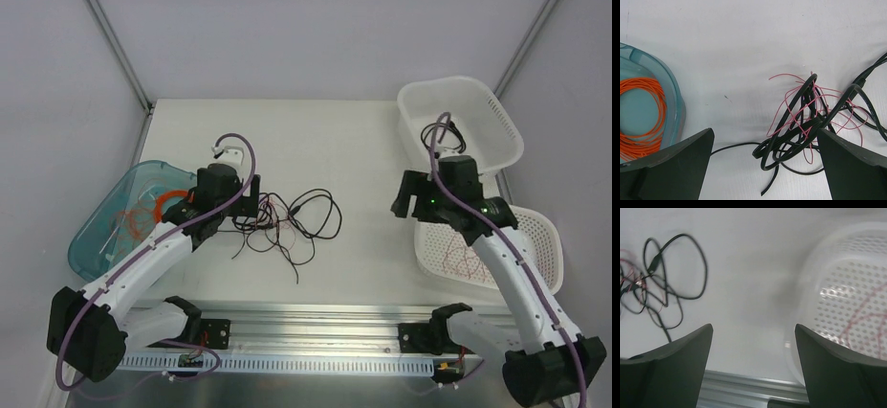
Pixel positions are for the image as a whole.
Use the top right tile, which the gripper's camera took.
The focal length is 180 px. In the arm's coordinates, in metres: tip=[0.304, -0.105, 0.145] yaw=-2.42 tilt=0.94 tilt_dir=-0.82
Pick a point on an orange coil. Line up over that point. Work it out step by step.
Orange coil: pixel (642, 113)
Where the gripper would land: (769, 126)
Gap right in the picture ~ -0.206 m
Gap up in the picture ~ 0.022 m
Picture right, in the arm's axes = (cos(yaw), sin(yaw)) = (cos(-2.42), sin(-2.42)) = (-0.751, -0.661)
Picture up, in the arm's axes = (-sin(yaw), cos(yaw)) = (0.661, -0.751)
Move = gap right * picture right + gap up * picture up = -0.206 * (-0.751, -0.661) + 0.022 * (0.661, -0.751) = (0.169, 0.120) m
Target = tip + move = (0.304, -0.105) + (0.169, 0.120) = (0.473, 0.015) m
Distance to move = sqrt(0.169**2 + 0.120**2) = 0.207 m
Lined up before the move (within 0.02 m)? 0.207 >= 0.02, so no
